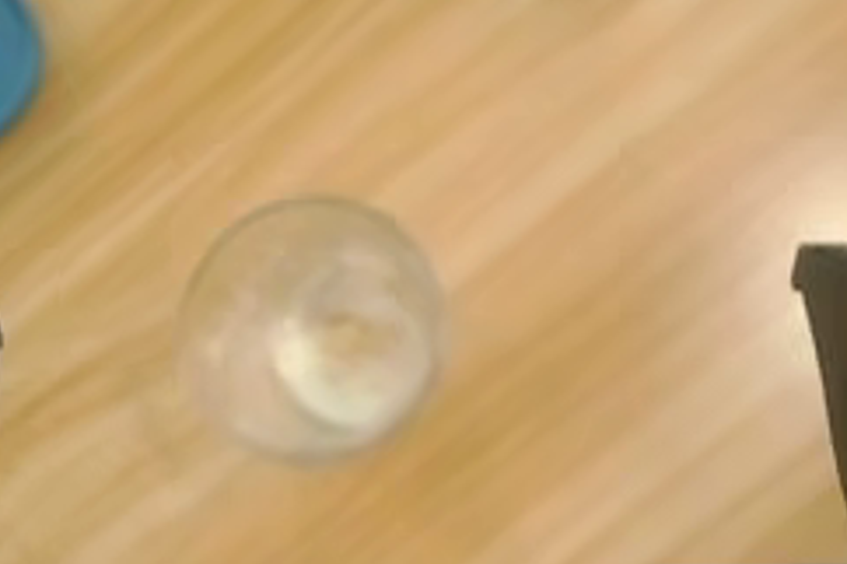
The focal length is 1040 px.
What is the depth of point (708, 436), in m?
0.345
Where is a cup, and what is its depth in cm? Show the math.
Pixel: (313, 331)
Opposite edges: (215, 416), (411, 241)
Size in pixels = sqrt((411 - 215)^2 + (416 - 241)^2) = 263 px
Actual size ≈ 9.1 cm
Distance from the camera = focal length * actual size / size in pixels = 1040 * 9.1 / 263 = 36.0 cm
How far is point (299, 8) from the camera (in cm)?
36.3
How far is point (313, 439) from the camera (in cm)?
35.5
